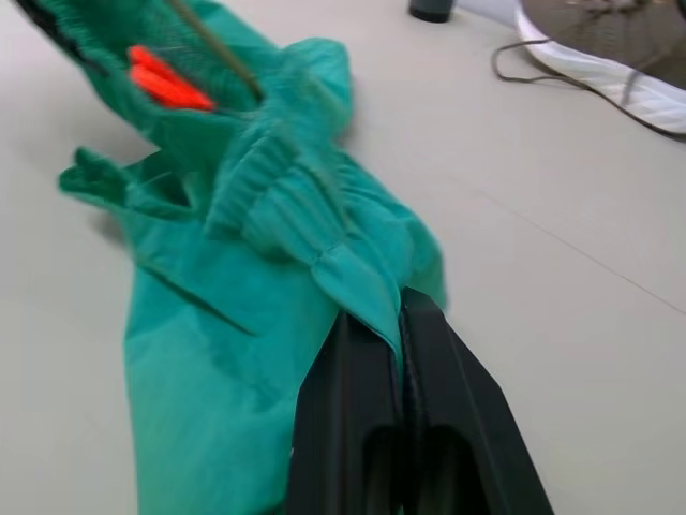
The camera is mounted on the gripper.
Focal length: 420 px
### What depth does the camera see the surface at [665, 89] at, in cm? A rough figure will do. Digits only.
45

### Need to know if the surface at [383, 362] is further from the camera than the surface at [549, 48].
No.

### Give the depth of the surface at [577, 47] relative to the camera. [cm] A rough figure will do. Digits only.
50

### How far back from the lens is the surface at [571, 248], in cm? A rough figure will do. Digits only.
30

